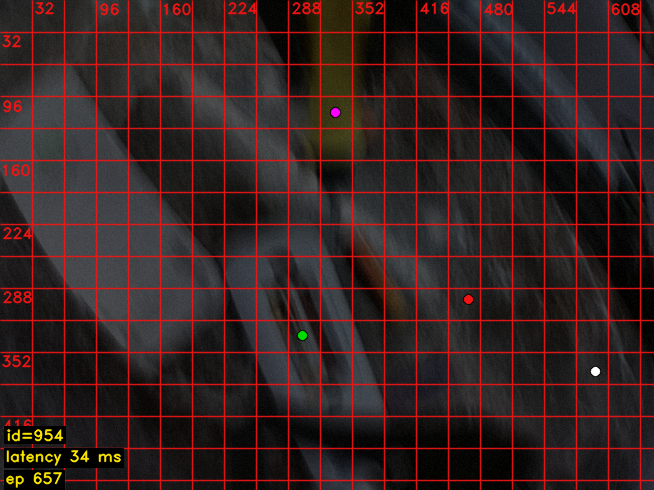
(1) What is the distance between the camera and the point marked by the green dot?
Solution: 135 mm
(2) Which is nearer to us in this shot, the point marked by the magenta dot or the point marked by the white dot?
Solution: The point marked by the magenta dot
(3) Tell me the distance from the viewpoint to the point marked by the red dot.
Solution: 188 mm
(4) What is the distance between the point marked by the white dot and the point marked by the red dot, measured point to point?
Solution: 169 mm
